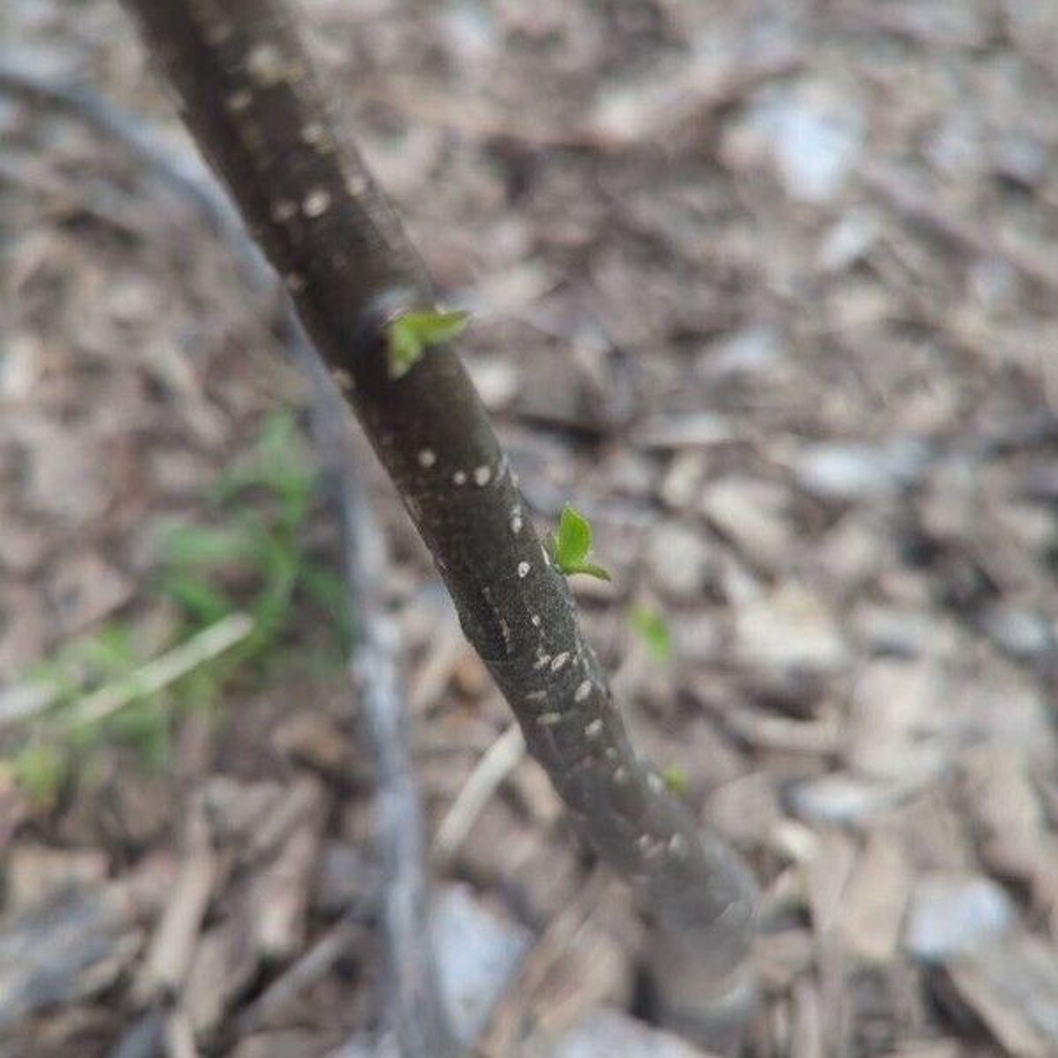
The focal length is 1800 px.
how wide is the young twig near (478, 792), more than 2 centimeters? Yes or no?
No
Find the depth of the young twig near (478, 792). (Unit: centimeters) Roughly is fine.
42 centimeters
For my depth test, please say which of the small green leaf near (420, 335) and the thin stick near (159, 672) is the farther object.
The thin stick
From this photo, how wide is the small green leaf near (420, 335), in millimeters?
6 millimeters
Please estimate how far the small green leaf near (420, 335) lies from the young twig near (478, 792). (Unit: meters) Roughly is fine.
0.18 meters
